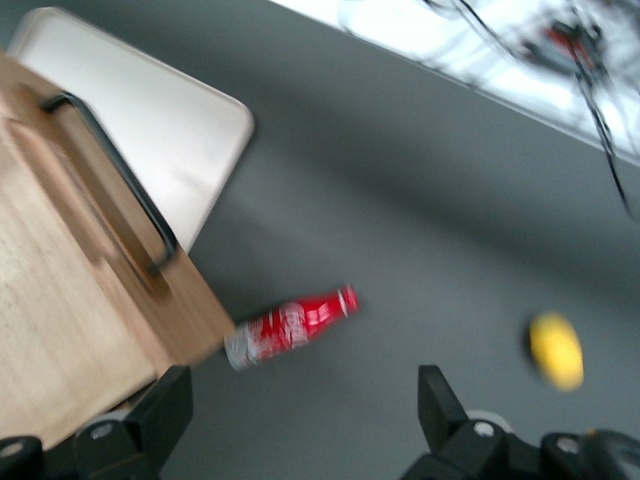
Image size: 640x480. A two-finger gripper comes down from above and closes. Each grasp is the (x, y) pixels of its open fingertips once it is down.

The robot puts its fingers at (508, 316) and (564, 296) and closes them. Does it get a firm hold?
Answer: No

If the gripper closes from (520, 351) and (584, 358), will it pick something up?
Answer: Yes

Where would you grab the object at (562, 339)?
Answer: [[519, 351], [584, 347]]

